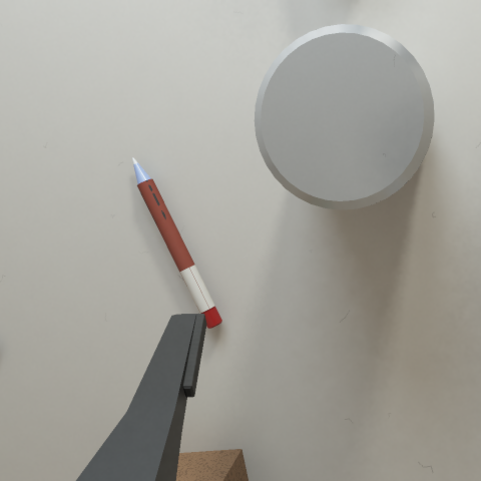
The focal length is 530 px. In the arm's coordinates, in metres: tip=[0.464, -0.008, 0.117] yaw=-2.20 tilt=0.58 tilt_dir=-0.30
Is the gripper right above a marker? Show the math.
Marker: pixel (176, 247)
Spot straight below the gripper: (391, 221)
Gap right in the picture ≈ -0.138 m
Gap up in the picture ≈ -0.016 m
Picture right, in the arm's axes = (cos(yaw), sin(yaw)) = (cos(-2.20), sin(-2.20)) = (-0.589, -0.808)
Picture up, in the arm's axes = (-sin(yaw), cos(yaw)) = (0.808, -0.589)
Move = gap right × picture right + gap up × picture up = -0.138 × (-0.589, -0.808) + (-0.016) × (0.808, -0.589) = (0.068, 0.121) m
Goal = tip + move = (0.464, -0.008) + (0.068, 0.121) = (0.532, 0.113) m
Length of the move = √(0.068² + 0.121²) = 0.139 m
Lined up (within 0.02 m)? 0.139 ≥ 0.02, so no
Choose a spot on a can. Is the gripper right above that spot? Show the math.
Can: pixel (344, 116)
Spot straight below the gripper: (391, 221)
Gap right in the picture ≈ -0.015 m
Gap up in the picture ≈ 0.056 m
Picture right, in the arm's axes = (cos(yaw), sin(yaw)) = (cos(-2.20), sin(-2.20)) = (-0.589, -0.808)
Picture up, in the arm's axes = (-sin(yaw), cos(yaw)) = (0.808, -0.589)
Move = gap right × picture right + gap up × picture up = -0.015 × (-0.589, -0.808) + 0.056 × (0.808, -0.589) = (0.054, -0.021) m
Goal = tip + move = (0.464, -0.008) + (0.054, -0.021) = (0.518, -0.029) m
Length of the move = √(0.054² + (-0.021)²) = 0.058 m
Lined up (within 0.02 m)? 0.058 ≥ 0.02, so no
